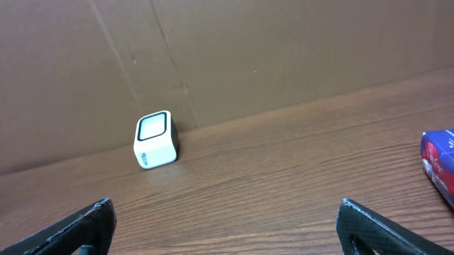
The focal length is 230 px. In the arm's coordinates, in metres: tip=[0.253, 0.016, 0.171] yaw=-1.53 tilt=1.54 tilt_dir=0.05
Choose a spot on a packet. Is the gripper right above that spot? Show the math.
Packet: at (440, 162)
Where the gripper would land: below the image
Offset right in the image ≈ 0.201 m
Offset up in the image ≈ 0.131 m
Image right, in the arm's axes = (cos(yaw), sin(yaw)) = (cos(-1.53), sin(-1.53)) = (0.041, -0.999)
Image up, in the arm's axes = (-sin(yaw), cos(yaw)) = (0.999, 0.041)
Move = offset right · image right + offset up · image up = 0.201 · (0.041, -0.999) + 0.131 · (0.999, 0.041) = (0.139, -0.195) m
New position = tip + move = (0.253, 0.016) + (0.139, -0.195) = (0.392, -0.179) m
Length of the move = √(0.139² + (-0.195)²) = 0.239 m
Lined up (within 0.02 m)? 0.239 ≥ 0.02, so no
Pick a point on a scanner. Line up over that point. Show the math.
Scanner: at (155, 139)
Where the gripper would land: below the image
Offset right in the image ≈ -0.201 m
Offset up in the image ≈ 0.378 m
Image right, in the arm's axes = (cos(yaw), sin(yaw)) = (cos(-1.53), sin(-1.53)) = (0.041, -0.999)
Image up, in the arm's axes = (-sin(yaw), cos(yaw)) = (0.999, 0.041)
Move = offset right · image right + offset up · image up = -0.201 · (0.041, -0.999) + 0.378 · (0.999, 0.041) = (0.369, 0.216) m
New position = tip + move = (0.253, 0.016) + (0.369, 0.216) = (0.622, 0.232) m
Length of the move = √(0.369² + 0.216²) = 0.428 m
Lined up to begin with (within 0.02 m)? 0.428 ≥ 0.02, so no
